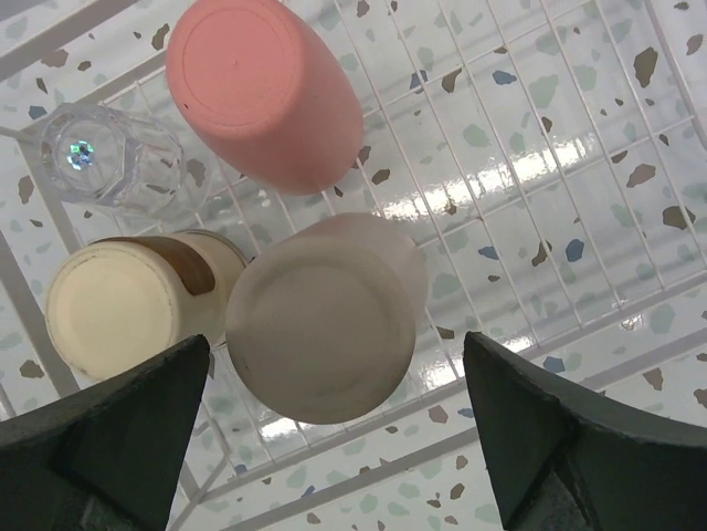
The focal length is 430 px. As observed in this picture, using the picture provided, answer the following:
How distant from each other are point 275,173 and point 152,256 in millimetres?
64

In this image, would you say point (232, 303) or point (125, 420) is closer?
point (125, 420)

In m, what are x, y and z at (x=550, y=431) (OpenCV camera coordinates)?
(0.037, 0.032, 0.084)

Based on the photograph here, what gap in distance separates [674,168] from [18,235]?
47.4cm

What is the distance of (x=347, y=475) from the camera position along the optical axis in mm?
321

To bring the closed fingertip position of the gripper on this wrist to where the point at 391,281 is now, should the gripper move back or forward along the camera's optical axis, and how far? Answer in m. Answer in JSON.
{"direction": "back", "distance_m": 0.018}

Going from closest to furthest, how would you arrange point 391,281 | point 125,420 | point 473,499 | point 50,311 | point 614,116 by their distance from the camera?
point 125,420 < point 391,281 < point 50,311 < point 614,116 < point 473,499

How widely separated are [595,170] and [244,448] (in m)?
0.32

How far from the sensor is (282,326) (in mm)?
133

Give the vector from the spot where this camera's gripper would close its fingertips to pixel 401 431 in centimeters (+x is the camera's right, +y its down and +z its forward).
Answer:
(3.8, 9.5, 16.6)

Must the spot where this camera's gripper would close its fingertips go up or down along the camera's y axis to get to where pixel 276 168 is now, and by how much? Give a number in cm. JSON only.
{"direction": "up", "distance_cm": 6.8}

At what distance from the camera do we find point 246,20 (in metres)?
0.15

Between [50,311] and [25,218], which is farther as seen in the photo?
[25,218]

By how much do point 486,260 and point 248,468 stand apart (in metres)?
0.24

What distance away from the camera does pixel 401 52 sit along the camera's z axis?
11.48 inches

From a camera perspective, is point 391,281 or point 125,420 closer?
point 125,420

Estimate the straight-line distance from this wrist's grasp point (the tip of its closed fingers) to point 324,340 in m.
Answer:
0.02

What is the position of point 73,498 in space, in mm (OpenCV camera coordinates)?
(-51, 40, 75)

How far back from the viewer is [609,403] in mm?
86

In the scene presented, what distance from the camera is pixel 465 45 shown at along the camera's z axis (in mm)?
288

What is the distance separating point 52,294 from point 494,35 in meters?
0.30

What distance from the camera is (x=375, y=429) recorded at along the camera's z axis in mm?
316

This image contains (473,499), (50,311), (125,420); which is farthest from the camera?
(473,499)

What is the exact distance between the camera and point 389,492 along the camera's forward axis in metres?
0.32

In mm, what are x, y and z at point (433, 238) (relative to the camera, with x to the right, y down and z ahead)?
(51, -21, 301)

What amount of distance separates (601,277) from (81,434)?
30.8cm

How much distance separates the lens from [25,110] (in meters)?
0.32
